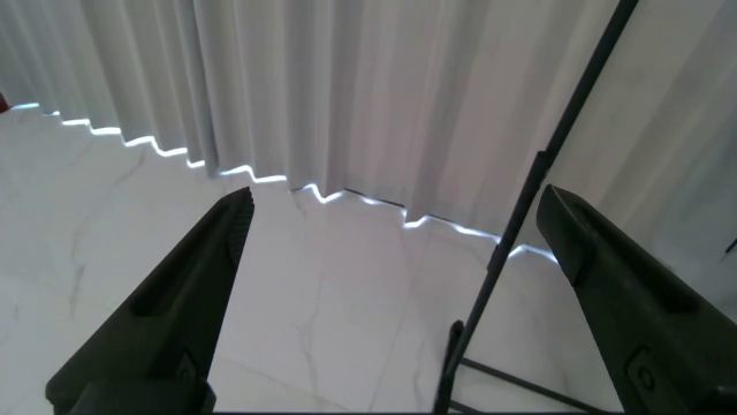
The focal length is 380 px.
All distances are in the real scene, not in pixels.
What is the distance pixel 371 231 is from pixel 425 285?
319 millimetres

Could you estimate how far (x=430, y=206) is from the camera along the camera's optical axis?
1.57 metres

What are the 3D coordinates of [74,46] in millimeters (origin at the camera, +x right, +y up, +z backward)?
(-1266, 707, -1584)

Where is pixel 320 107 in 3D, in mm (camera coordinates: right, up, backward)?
(-171, 383, -1400)

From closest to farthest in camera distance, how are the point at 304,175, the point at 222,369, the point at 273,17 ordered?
the point at 222,369 < the point at 273,17 < the point at 304,175

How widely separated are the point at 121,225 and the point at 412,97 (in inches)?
45.63

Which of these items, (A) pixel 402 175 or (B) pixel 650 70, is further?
(A) pixel 402 175

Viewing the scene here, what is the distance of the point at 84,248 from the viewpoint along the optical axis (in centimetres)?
124.8

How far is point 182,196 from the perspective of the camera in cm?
151.8

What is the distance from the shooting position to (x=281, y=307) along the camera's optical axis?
3.868 ft

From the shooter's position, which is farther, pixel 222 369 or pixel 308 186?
pixel 308 186

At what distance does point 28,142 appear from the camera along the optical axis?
1.67 metres

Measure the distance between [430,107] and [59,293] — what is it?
129.7 cm

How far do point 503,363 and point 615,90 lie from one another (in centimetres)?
88.6

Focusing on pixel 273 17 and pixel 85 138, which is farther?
pixel 85 138

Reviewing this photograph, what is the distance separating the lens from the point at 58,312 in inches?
41.33

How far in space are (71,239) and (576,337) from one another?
1741 millimetres

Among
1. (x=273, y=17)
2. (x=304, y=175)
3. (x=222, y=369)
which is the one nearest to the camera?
(x=222, y=369)

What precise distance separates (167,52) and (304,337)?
1145 mm

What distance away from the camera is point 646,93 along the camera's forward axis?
107.5cm

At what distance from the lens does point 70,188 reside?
1472 millimetres

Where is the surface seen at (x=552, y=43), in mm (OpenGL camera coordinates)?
(552, 495, -1095)

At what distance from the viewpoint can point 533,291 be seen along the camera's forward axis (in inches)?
53.20
